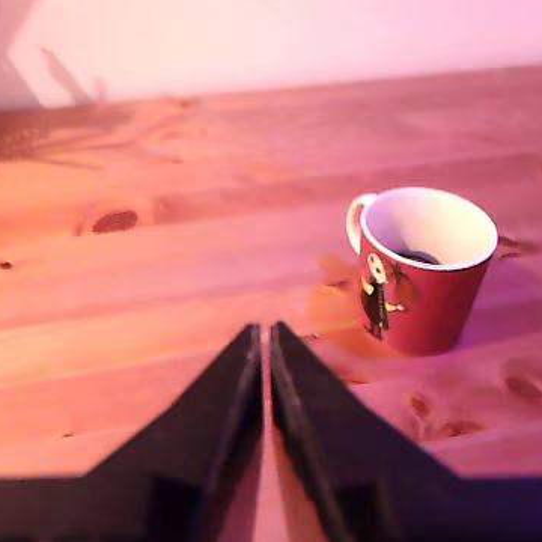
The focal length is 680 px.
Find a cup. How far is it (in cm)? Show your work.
Pixel: (423, 241)
Opposite edges: (413, 186), (445, 351)
Size in pixels = sqrt((445 - 413)^2 + (351 - 186)^2) = 168 px
Real size ≈ 10.9 cm
Depth = focal length * real size / size in pixels = 680 * 10.9 / 168 = 44.1 cm
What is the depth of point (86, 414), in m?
0.40
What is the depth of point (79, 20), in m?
0.67
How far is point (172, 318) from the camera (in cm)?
46.7
